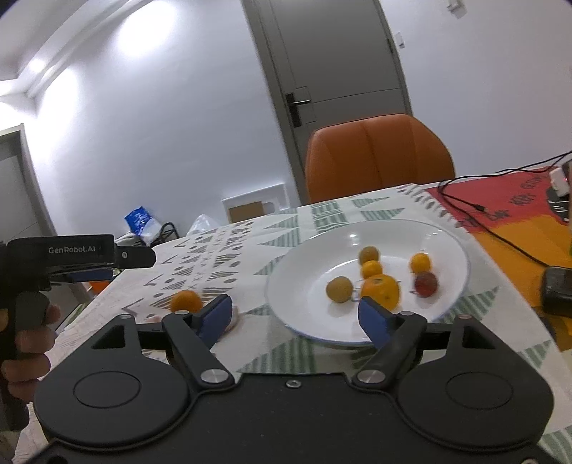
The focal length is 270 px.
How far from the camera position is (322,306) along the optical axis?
0.898ft

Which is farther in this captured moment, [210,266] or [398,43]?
[398,43]

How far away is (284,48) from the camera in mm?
1447

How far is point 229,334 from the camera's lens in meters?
0.28

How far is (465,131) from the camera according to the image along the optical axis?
3.308 feet

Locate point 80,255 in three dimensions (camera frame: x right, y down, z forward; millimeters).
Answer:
(-149, 14, 142)

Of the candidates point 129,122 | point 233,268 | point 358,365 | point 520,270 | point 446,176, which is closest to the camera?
point 358,365

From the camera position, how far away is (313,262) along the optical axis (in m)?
0.33

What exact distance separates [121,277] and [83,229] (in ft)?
7.56

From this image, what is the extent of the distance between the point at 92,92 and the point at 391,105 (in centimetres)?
240.1

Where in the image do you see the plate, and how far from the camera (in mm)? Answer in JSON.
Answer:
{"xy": [307, 286], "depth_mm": 306}

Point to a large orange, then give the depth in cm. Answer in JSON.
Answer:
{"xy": [381, 290], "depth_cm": 22.6}

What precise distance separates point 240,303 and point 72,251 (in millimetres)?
218

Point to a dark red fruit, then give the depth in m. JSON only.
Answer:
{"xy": [426, 284], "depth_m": 0.230}

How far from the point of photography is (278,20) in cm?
135.7

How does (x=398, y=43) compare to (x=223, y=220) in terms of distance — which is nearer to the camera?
(x=398, y=43)

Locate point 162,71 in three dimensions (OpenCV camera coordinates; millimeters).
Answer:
(-963, -1201, 1511)

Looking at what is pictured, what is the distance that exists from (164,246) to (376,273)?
561mm

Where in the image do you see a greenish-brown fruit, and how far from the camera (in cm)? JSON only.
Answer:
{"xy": [339, 289], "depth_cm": 26.5}

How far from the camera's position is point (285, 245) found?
17.18 inches

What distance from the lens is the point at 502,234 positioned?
0.30 m
